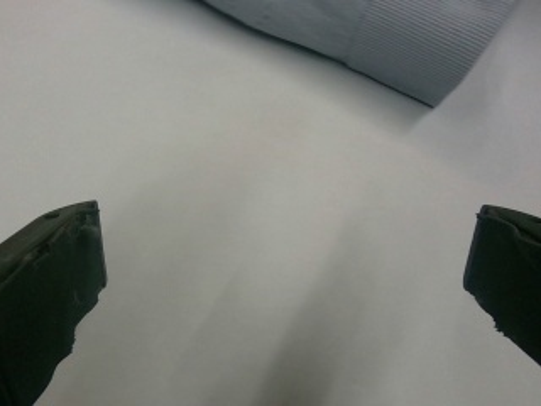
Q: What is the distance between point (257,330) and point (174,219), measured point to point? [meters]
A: I get 0.057 meters.
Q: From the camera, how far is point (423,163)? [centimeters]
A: 18.1 centimeters or so.
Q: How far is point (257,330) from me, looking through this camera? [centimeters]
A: Looks like 13.5 centimeters.
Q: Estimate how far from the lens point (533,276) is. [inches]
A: Estimated at 2.9 inches.
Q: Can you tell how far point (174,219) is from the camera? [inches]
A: Point (174,219) sits about 6.0 inches away.
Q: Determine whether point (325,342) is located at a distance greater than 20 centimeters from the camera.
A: No
